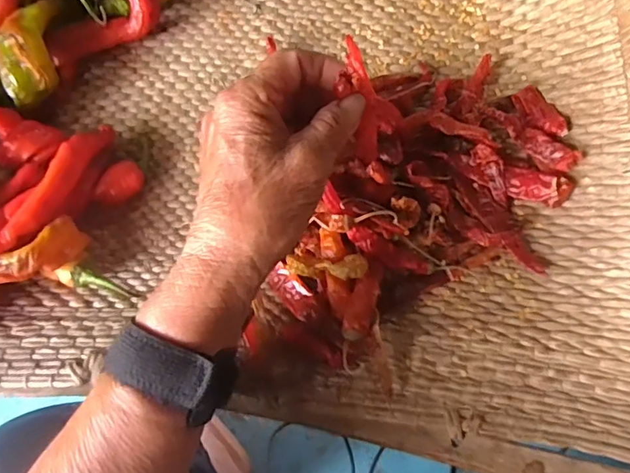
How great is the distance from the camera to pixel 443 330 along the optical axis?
13.39 inches

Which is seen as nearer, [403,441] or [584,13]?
[403,441]

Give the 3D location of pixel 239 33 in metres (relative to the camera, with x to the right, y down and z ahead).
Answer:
(-0.062, -0.172, 0.436)

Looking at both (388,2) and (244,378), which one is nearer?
(244,378)

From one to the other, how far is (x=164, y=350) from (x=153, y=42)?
1.040ft

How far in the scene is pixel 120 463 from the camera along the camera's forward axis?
215mm

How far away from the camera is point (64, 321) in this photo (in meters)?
0.349

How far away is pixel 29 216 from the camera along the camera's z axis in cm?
34.0

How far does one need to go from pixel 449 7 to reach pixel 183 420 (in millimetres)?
395

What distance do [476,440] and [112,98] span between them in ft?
1.213

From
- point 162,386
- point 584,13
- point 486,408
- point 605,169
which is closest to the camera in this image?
point 162,386

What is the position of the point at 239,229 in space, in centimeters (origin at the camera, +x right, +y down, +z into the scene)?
(-3.2, -0.3, 22.6)

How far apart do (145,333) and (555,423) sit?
243 millimetres

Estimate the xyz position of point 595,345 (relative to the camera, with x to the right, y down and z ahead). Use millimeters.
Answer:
(181, 70, 320)

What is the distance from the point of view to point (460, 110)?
391 millimetres

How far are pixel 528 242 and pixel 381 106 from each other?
0.474ft

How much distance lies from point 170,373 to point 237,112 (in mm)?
116

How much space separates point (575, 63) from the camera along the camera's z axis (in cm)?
37.3

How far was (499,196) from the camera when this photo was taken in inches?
14.39

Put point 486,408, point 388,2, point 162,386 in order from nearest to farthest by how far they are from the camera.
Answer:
point 162,386 < point 486,408 < point 388,2

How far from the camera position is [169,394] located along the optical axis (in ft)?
0.711

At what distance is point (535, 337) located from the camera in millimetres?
331

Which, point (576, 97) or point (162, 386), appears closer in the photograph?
point (162, 386)
